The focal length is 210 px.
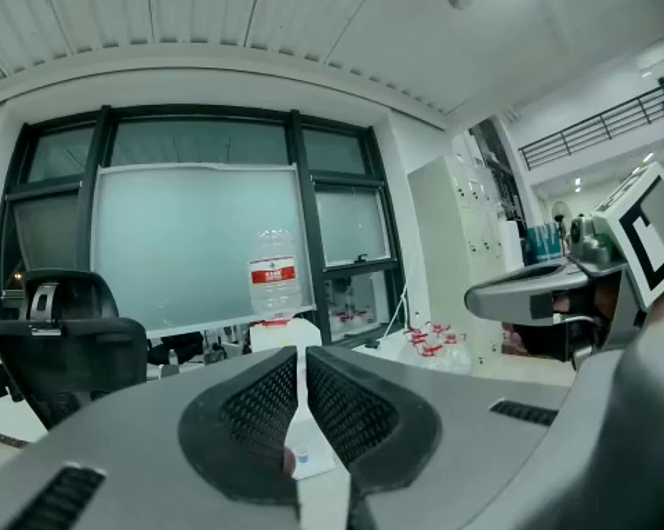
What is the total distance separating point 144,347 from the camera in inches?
16.21

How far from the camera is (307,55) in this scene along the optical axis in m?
1.26

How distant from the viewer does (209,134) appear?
132.8cm

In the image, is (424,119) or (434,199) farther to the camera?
(424,119)

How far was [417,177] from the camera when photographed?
5.719 ft

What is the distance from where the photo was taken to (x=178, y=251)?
1.15 metres

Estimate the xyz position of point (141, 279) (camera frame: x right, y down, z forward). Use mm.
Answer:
(-1215, 123, 1015)

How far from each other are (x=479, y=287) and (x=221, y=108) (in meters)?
2.01

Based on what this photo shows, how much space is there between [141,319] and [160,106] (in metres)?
1.65

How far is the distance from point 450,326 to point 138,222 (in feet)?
8.06

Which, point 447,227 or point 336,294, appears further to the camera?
point 336,294

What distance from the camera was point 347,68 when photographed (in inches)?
57.90

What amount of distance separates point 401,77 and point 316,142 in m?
1.16

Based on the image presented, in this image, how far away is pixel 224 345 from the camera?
4.670 ft

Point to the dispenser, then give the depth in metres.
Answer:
(283, 340), 0.814 metres

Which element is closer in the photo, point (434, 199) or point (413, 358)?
point (413, 358)

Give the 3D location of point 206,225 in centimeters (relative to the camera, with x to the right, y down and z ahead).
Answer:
(-86.2, -26.5, 125.5)

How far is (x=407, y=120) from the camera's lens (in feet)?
6.64
